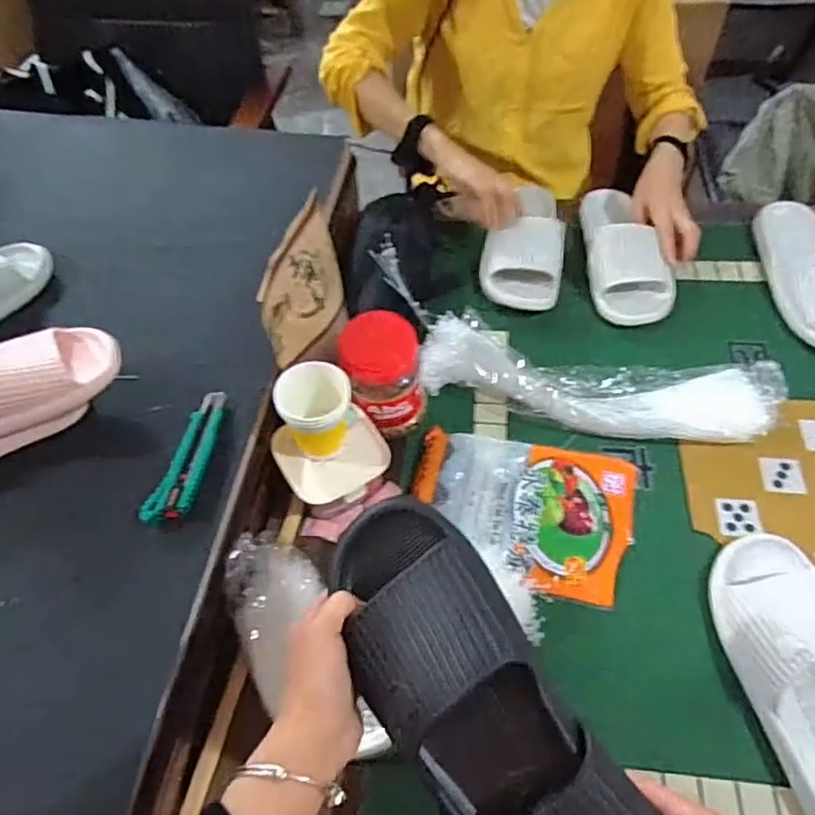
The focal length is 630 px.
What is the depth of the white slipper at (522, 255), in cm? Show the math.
Edges: (533, 184), (515, 309)
True size parallel to the image plane ≈ 18.5 cm
Size in pixels = √((533 − 515)² + (309 − 184)²) = 126 px
Distance = focal length × true size ÷ size in pixels = 630 × 18.5 ÷ 126 = 92.5 cm
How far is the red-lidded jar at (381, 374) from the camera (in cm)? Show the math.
Edges: (365, 312), (406, 433)
True size parallel to the image plane ≈ 15.0 cm
Size in pixels = √((406 − 365)² + (433 − 312)²) = 128 px
Distance = focal length × true size ÷ size in pixels = 630 × 15.0 ÷ 128 = 73.8 cm
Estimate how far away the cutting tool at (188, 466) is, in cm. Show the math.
Edges: (224, 392), (151, 524)
True size parallel to the image plane ≈ 15.3 cm
Size in pixels = √((224 − 151)² + (524 − 392)²) = 151 px
Distance = focal length × true size ÷ size in pixels = 630 × 15.3 ÷ 151 = 63.8 cm
